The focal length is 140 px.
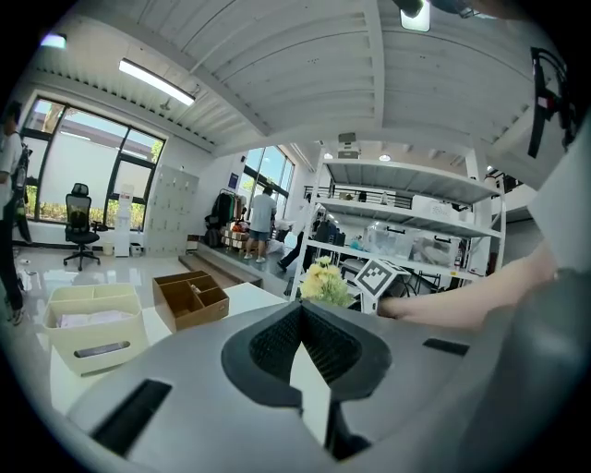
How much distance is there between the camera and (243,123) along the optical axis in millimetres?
2104

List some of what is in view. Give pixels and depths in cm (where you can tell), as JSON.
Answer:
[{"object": "brown divided box", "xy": [191, 298], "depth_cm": 35.7}, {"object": "cream bin", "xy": [90, 319]}, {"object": "flowers", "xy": [323, 280]}]

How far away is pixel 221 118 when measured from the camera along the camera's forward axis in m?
1.96

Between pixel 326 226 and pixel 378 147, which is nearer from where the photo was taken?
pixel 326 226

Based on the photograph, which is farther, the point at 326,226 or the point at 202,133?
the point at 202,133

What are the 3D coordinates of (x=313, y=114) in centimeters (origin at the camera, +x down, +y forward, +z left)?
(-179.9, 170.9, -23.3)

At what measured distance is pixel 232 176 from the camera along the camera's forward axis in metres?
3.65

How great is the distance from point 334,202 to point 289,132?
1686 millimetres

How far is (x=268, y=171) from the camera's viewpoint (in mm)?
5213

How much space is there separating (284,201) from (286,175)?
1.28m

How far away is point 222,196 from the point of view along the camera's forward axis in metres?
3.26

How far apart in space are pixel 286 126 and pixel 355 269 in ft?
8.05

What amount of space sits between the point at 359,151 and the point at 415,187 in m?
0.76

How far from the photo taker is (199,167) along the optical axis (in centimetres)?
275.5

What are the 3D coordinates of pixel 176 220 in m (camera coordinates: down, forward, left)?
(-0.271, 2.313, 2.470)

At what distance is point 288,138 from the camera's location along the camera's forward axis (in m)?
2.09

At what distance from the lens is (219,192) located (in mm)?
3394

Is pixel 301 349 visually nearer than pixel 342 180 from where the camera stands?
Yes
